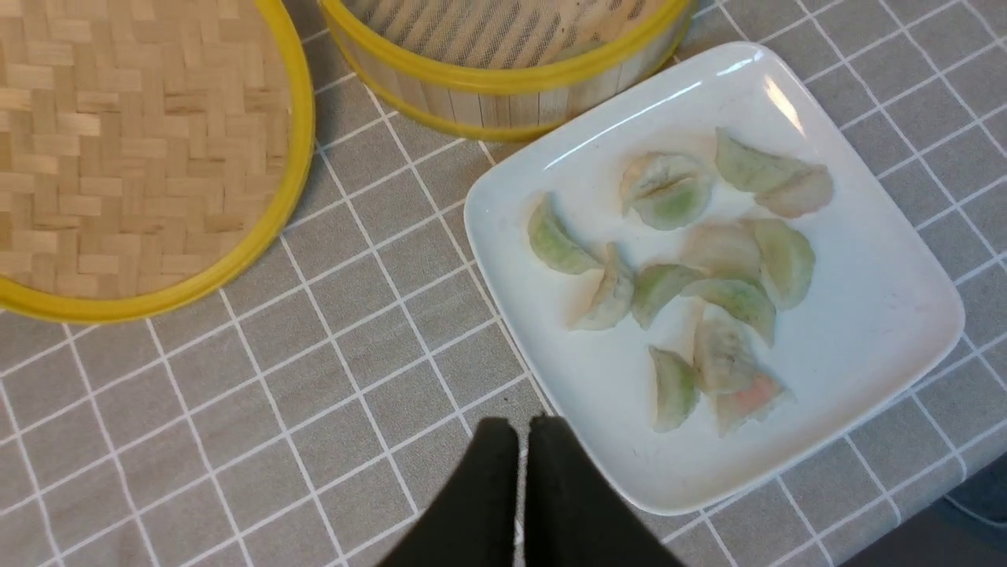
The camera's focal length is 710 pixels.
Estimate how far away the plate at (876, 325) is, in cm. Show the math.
True span ≈ 23.7 cm
Edge pixels: (597, 107), (820, 447)
Apparent span = √((820 - 597)² + (447 - 107)²) = 407 px
Distance = focal length × true span / apparent span = 710 × 23.7 / 407 = 41.3 cm
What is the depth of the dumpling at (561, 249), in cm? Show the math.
True span ≈ 4.6 cm
Edge pixels: (534, 211), (578, 273)
Apparent span = √((578 - 534)² + (273 - 211)²) = 76 px
Distance = focal length × true span / apparent span = 710 × 4.6 / 76 = 43.0 cm
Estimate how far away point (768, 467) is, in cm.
39.5
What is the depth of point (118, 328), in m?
0.441
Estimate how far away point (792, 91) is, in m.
0.444
